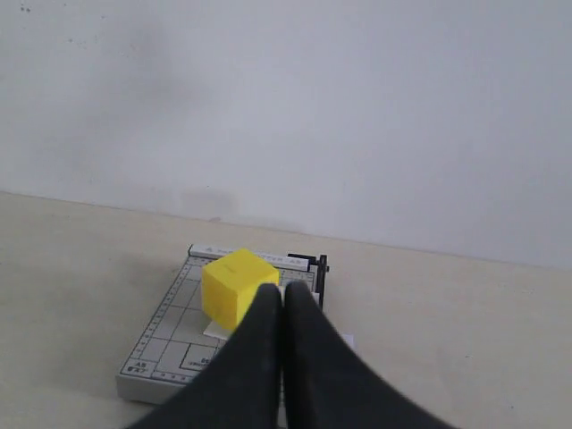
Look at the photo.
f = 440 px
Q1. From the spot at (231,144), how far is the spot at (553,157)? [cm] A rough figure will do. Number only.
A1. 46

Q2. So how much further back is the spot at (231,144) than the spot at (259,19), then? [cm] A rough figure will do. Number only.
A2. 9

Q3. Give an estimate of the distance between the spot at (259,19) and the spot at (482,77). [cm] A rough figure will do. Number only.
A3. 31

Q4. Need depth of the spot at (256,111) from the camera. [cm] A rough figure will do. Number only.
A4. 66

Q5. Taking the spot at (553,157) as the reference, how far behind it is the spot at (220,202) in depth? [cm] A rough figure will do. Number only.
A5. 12

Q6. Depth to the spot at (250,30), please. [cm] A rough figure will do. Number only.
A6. 61

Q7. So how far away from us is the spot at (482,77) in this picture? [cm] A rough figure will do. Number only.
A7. 59

